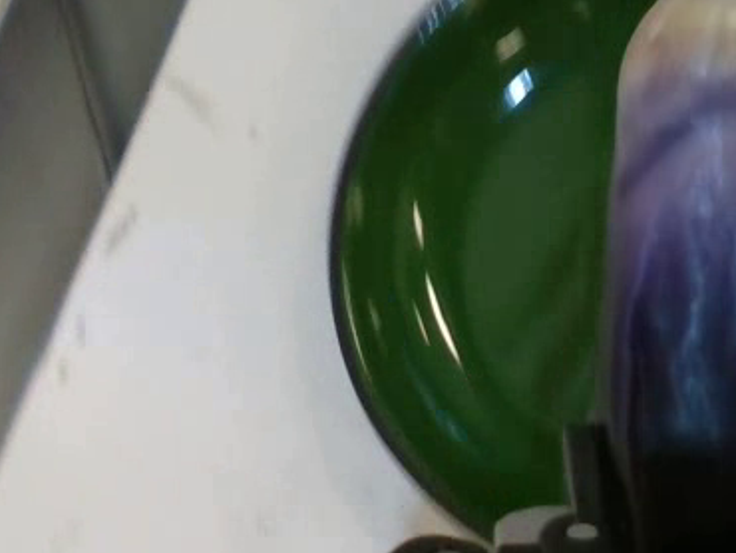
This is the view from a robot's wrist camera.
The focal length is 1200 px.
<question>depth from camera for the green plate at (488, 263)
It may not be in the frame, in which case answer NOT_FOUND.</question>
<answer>390 millimeters</answer>
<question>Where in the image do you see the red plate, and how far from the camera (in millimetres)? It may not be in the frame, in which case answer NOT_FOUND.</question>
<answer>NOT_FOUND</answer>
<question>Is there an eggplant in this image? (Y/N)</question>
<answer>Y</answer>
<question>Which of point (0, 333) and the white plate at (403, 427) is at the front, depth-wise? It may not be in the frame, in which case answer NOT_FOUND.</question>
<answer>NOT_FOUND</answer>
